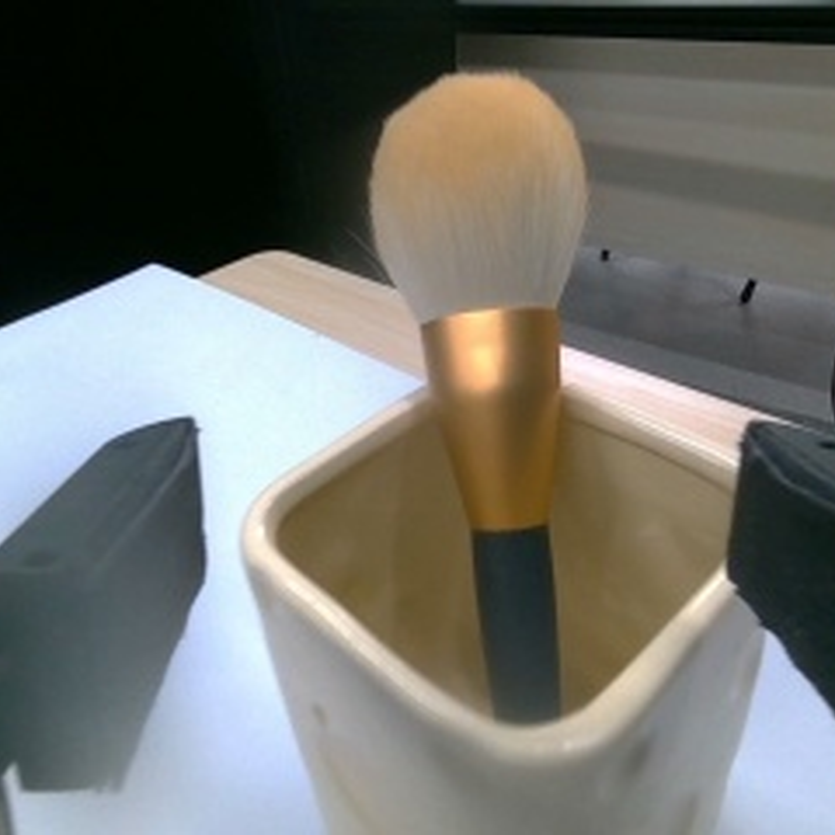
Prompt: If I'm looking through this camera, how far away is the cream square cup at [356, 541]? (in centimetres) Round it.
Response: The cream square cup at [356, 541] sits about 17 centimetres away.

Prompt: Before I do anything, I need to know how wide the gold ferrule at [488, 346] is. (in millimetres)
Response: Maybe 25 millimetres.

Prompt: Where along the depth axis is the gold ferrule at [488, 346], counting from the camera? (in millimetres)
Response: Around 153 millimetres.

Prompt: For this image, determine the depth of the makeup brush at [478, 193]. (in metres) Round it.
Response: Roughly 0.15 metres.

